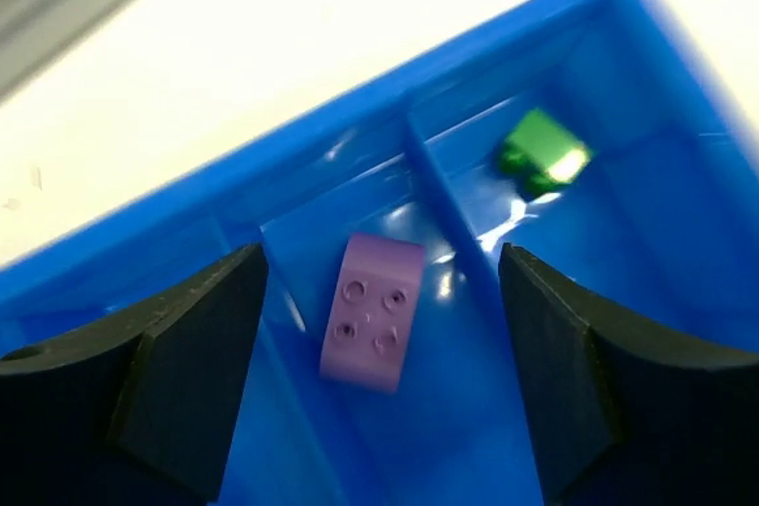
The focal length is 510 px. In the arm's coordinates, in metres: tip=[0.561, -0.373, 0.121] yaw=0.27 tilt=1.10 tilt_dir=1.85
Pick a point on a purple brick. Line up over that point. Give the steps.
Purple brick: pixel (377, 290)
Going straight down, the gripper lands at: (391, 271)
Gap right in the image ≈ -0.005 m
Gap up in the image ≈ -0.007 m
Image right, in the arm's axes = (cos(yaw), sin(yaw)) = (cos(0.27), sin(0.27)) = (0.964, 0.267)
Image up, in the arm's axes = (-sin(yaw), cos(yaw)) = (-0.267, 0.964)
Move = gap right * image right + gap up * image up = -0.005 * (0.964, 0.267) + (-0.007) * (-0.267, 0.964) = (-0.003, -0.008) m
Target = tip + move = (0.561, -0.373) + (-0.003, -0.008) = (0.558, -0.381) m
Distance to move = sqrt((-0.003)^2 + (-0.008)^2) = 0.009 m
Already lined up (within 0.02 m)? 0.009 < 0.02, so yes
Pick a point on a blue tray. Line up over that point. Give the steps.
Blue tray: pixel (669, 226)
Going straight down, the gripper lands at: (391, 271)
Gap right in the image ≈ 0.115 m
Gap up in the image ≈ 0.017 m
Image right, in the arm's axes = (cos(yaw), sin(yaw)) = (cos(0.27), sin(0.27)) = (0.964, 0.267)
Image up, in the arm's axes = (-sin(yaw), cos(yaw)) = (-0.267, 0.964)
Move = gap right * image right + gap up * image up = 0.115 * (0.964, 0.267) + 0.017 * (-0.267, 0.964) = (0.106, 0.047) m
Target = tip + move = (0.561, -0.373) + (0.106, 0.047) = (0.667, -0.326) m
Distance to move = sqrt(0.106^2 + 0.047^2) = 0.116 m
Already lined up (within 0.02 m)? 0.116 >= 0.02, so no
